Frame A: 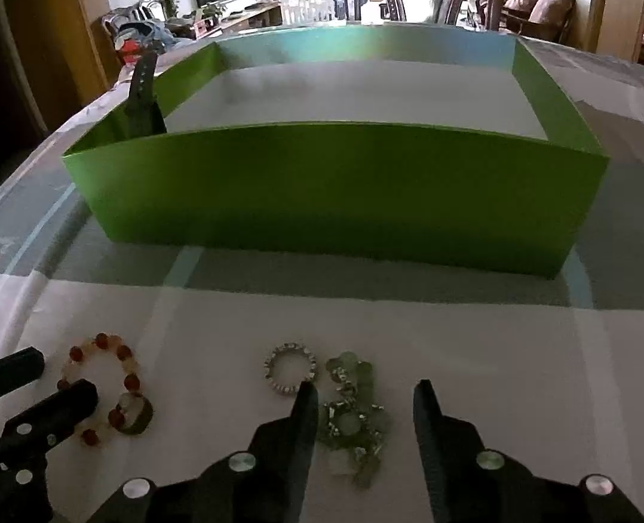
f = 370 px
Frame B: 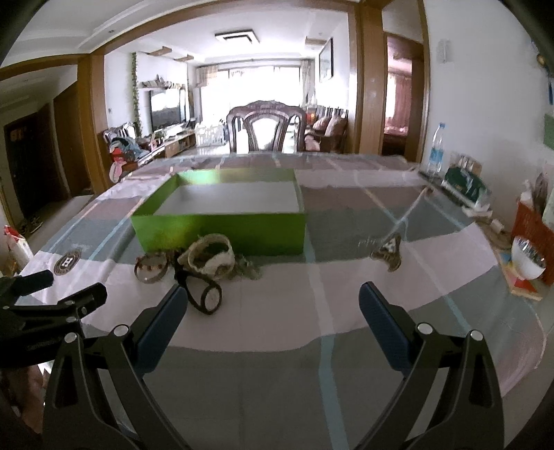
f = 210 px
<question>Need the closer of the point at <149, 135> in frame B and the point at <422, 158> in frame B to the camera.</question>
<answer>the point at <422, 158> in frame B</answer>
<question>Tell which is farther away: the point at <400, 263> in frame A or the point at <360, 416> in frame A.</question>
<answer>the point at <400, 263> in frame A</answer>
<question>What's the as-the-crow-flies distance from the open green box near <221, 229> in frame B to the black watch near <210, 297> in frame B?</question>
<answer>3.8 in</answer>
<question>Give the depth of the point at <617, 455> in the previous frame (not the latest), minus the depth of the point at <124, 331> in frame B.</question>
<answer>1.3 in</answer>
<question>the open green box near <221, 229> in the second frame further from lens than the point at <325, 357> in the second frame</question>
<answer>yep</answer>
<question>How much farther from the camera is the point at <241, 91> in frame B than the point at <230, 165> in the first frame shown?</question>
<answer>186.3 in</answer>
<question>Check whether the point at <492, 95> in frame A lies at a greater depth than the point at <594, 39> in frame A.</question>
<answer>nope</answer>
